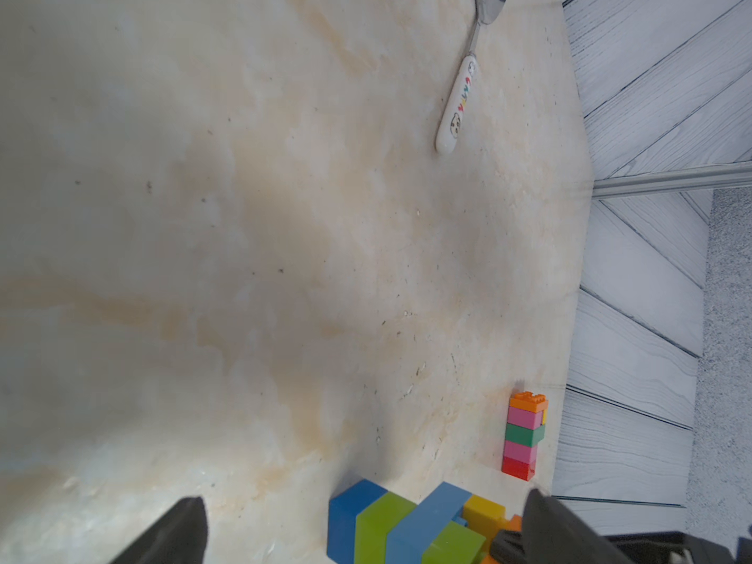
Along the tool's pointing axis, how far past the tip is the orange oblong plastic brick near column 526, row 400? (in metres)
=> 0.275 m.
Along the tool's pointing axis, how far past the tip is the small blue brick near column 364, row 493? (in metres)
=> 0.074 m.
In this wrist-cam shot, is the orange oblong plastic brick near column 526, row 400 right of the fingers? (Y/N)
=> Y.
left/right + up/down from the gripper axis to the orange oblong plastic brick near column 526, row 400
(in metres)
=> Right: 0.205 m / down: 0.202 m.
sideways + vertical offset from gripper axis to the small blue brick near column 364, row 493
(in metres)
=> Right: 0.004 m / down: 0.092 m.
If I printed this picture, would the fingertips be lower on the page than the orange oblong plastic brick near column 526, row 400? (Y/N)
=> Y.
